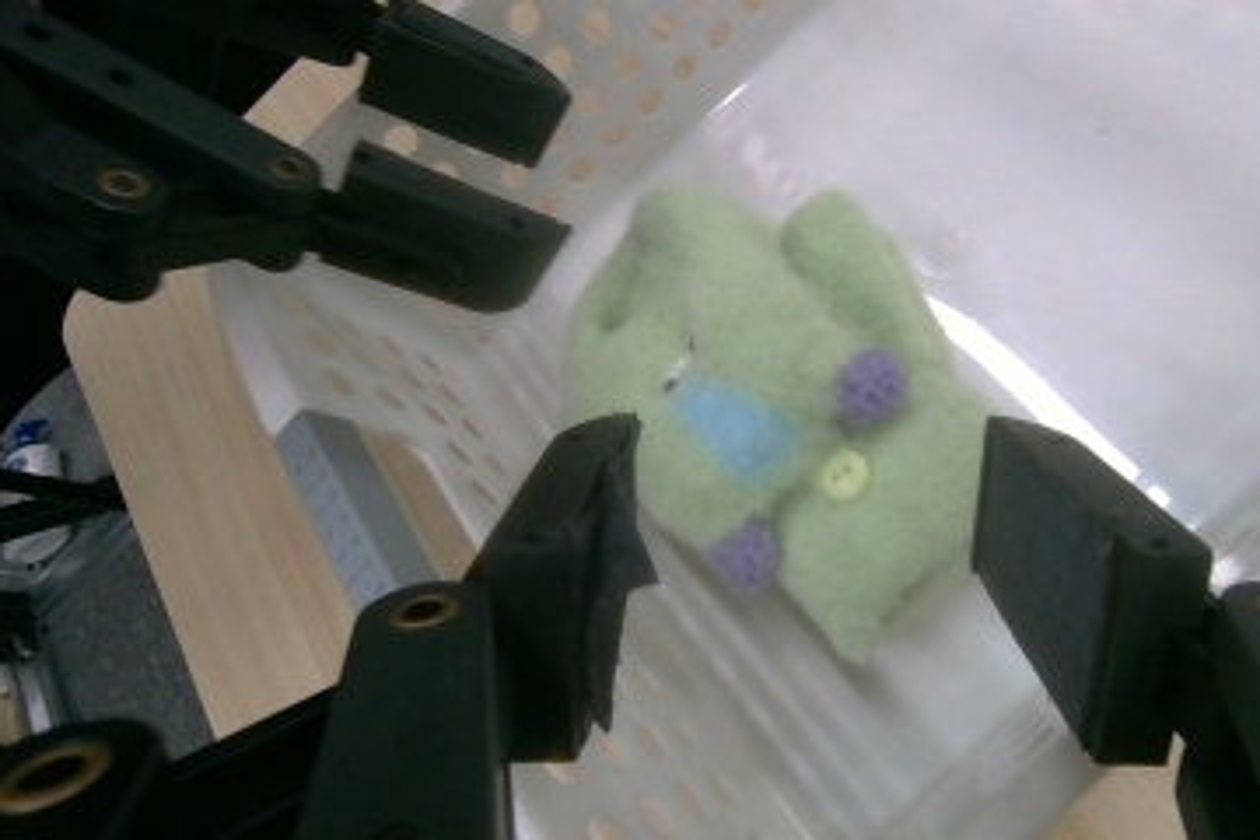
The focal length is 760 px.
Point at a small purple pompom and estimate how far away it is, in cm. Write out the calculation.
Location: (876, 376)
Edge pixels: (870, 352), (877, 425)
Size in the image = sqrt((877 - 870)^2 + (425 - 352)^2) = 73 px
Real size ≈ 1.5 cm
Depth = focal length * real size / size in the image = 760 * 1.5 / 73 = 15.6 cm
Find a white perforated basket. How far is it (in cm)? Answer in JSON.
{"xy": [1163, 176], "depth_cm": 19.6}
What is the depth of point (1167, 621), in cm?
7.0
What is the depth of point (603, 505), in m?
0.084
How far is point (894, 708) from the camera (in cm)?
18.0
